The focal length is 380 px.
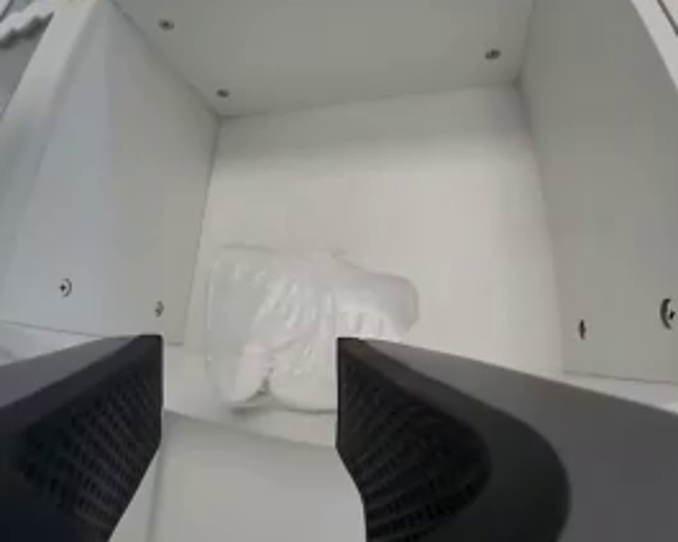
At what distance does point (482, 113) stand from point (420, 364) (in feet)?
1.256

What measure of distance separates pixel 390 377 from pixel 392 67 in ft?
1.205

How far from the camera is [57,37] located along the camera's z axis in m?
0.237

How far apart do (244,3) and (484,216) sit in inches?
12.26

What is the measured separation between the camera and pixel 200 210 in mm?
450

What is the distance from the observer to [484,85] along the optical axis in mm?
404

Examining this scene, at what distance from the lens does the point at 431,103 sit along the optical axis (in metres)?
0.418

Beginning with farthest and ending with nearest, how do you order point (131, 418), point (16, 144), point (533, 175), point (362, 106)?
point (362, 106)
point (533, 175)
point (16, 144)
point (131, 418)

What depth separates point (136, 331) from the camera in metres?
0.353

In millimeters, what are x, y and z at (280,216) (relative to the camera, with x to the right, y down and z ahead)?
(-66, -61, 438)

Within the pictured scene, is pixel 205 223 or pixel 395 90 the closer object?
pixel 395 90

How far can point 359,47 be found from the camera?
343 mm

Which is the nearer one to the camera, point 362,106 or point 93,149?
point 93,149

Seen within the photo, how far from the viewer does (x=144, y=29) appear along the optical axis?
30.1cm

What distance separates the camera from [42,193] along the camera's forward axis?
0.753ft

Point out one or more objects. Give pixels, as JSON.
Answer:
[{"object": "pack", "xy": [298, 320]}]

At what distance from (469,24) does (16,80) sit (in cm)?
44.2

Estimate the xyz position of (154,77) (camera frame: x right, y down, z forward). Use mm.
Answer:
(-191, -196, 337)
